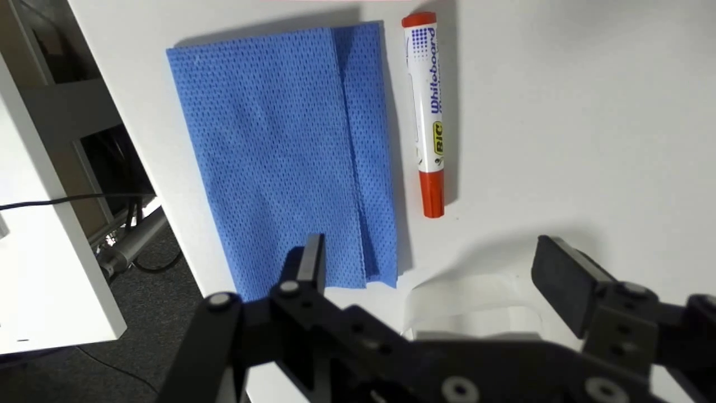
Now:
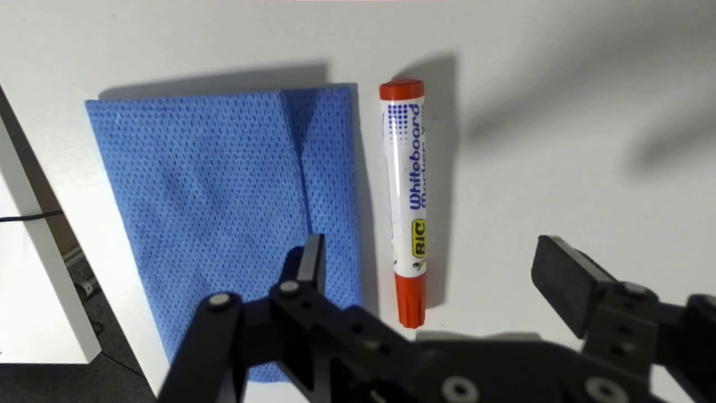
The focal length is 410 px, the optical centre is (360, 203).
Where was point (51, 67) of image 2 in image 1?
[135, 25]
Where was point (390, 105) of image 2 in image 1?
[413, 30]
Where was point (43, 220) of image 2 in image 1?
[68, 204]
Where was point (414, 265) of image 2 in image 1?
[435, 161]
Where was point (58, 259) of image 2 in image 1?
[84, 241]
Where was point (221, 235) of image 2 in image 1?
[278, 157]
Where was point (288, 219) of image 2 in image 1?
[333, 136]
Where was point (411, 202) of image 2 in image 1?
[432, 107]
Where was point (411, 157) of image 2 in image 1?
[431, 70]
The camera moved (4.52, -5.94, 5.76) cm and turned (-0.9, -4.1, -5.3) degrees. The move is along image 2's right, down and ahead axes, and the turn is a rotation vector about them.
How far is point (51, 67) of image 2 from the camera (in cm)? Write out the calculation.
Match in image 1: (135, 25)
Lens distortion: small
Corrected for the turn = (135, 25) rotated by (0.9, 4.1, 5.3) degrees = (187, 5)
Parallax in x = 187 - 51 = 136 px
Pixels from centre = 187 - 360 = -173 px
Depth = (focal length * move right - pixels from centre * move ahead) / parallax = (410 * 4.52 - (-173) * 5.76) / 136 = (1853.2 - (-996.48)) / 136 = 2849.68 / 136 = 21.0 cm
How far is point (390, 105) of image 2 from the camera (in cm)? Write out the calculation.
Match in image 1: (413, 30)
Lens distortion: small
Corrected for the turn = (413, 30) rotated by (0.9, 4.1, 5.3) degrees = (460, 27)
Parallax in y = 27 - 105 = -78 px
Pixels from centre = 27 - 203 = -176 px
Depth = (focal length * move down - pixels from centre * move ahead) / parallax = (410 * (-5.94) - (-176) * 5.76) / (-78) = (-2435.4 - (-1013.76)) / (-78) = -1421.64 / (-78) = 18.2 cm
